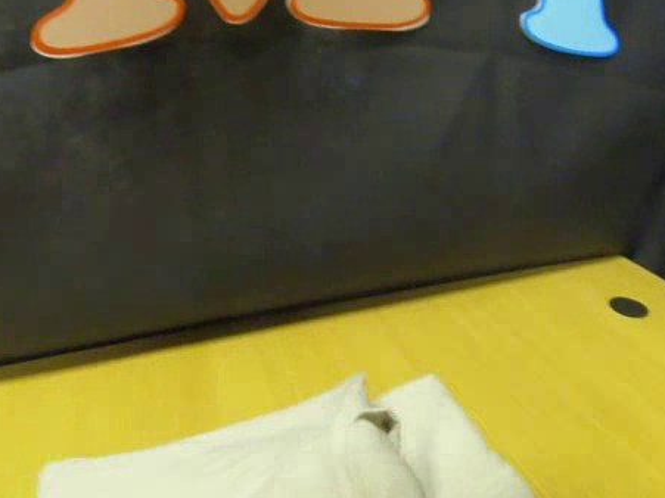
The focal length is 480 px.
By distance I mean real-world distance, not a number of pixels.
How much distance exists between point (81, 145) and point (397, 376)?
352 millimetres

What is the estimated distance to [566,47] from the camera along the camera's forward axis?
415mm

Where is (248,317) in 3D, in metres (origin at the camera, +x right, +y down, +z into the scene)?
(-0.092, 0.081, 0.500)

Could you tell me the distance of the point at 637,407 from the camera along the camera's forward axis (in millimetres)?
315

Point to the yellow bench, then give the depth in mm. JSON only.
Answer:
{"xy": [652, 428], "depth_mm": 289}

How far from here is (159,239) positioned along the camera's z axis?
406 mm

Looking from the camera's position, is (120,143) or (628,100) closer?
(120,143)

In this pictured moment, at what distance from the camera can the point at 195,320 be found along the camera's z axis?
0.459 metres

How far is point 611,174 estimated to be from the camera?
50.7 centimetres

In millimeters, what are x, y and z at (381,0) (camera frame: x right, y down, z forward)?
(29, -246, 354)

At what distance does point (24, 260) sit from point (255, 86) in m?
0.266

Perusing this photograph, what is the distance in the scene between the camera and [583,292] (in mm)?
516

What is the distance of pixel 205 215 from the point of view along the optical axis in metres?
0.408

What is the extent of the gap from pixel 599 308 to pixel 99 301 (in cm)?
53.8

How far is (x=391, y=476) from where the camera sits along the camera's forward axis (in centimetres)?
14.3

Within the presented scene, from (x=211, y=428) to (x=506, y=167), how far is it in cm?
40.0
